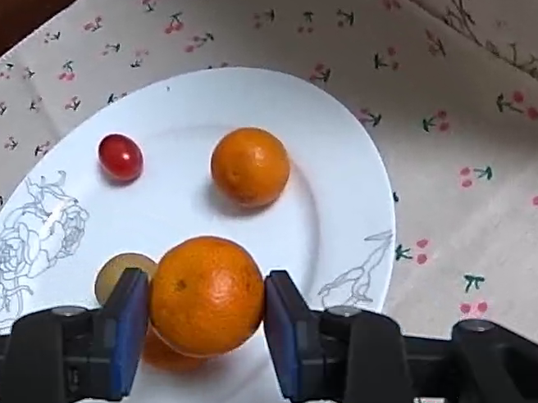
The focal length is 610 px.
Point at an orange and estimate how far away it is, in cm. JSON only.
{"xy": [208, 290], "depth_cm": 13.5}
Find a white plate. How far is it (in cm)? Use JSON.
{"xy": [67, 219], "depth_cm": 29.9}
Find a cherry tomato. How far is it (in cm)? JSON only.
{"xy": [121, 156], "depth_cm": 28.7}
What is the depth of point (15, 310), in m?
0.271
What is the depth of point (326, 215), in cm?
22.7
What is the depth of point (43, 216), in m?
0.301
